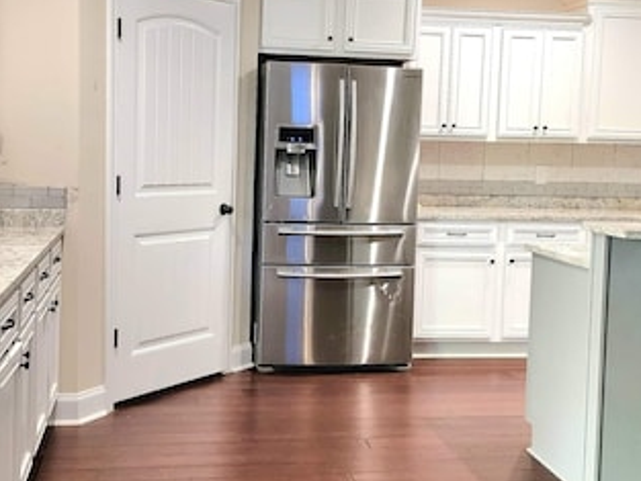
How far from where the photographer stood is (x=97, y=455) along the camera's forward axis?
323 centimetres

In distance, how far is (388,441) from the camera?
3545mm

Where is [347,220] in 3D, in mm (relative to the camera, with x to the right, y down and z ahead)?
(148, -121, 4458)

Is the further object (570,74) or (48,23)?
(570,74)

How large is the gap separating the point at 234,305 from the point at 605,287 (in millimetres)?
2213

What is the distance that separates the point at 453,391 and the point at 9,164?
2.56 m

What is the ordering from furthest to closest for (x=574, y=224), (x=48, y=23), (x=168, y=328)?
(x=574, y=224) > (x=168, y=328) > (x=48, y=23)

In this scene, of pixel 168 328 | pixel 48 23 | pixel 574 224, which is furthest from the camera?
pixel 574 224

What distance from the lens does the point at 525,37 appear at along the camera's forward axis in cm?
496

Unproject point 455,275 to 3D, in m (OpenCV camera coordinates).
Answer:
(0.83, 0.21, 4.87)

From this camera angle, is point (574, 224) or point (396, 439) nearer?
point (396, 439)

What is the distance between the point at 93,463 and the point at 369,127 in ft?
7.55

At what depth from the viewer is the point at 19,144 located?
11.3 feet

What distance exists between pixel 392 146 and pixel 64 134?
1841mm

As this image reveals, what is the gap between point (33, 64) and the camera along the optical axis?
342 centimetres

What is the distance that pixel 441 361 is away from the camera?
4939 mm

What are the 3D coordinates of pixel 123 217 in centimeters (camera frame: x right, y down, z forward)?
(-95, -11, 373)

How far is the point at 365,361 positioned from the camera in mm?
4608

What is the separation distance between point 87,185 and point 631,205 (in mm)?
3780

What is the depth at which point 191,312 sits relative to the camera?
13.7 ft

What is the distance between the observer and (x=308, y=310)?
4494 mm

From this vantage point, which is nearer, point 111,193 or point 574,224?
point 111,193

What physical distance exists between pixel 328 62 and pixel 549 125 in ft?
5.23
